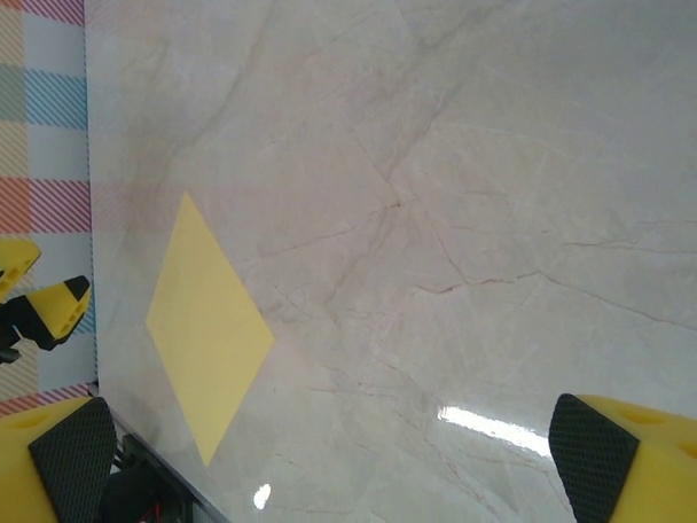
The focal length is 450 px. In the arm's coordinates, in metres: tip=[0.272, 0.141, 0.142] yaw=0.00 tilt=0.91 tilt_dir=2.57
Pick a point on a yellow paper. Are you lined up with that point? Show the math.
Yellow paper: at (213, 340)
Where the gripper would land if lowered vertically: (571, 329)
Error right in the image ≈ -0.311 m
Error up in the image ≈ -0.052 m
Image right, in the arm's axes = (cos(yaw), sin(yaw)) = (cos(0.00), sin(0.00)) = (1.000, 0.000)
Image up, in the arm's axes = (-sin(yaw), cos(yaw)) = (0.000, 1.000)
Move = error right * image right + error up * image up = -0.311 * (1.000, 0.000) + (-0.052) * (0.000, 1.000) = (-0.311, -0.052) m
Goal = tip + move = (0.272, 0.141) + (-0.311, -0.052) = (-0.039, 0.089) m
Length of the move = sqrt((-0.311)^2 + (-0.052)^2) = 0.315 m
Lined up (within 0.02 m)? 0.315 >= 0.02, so no
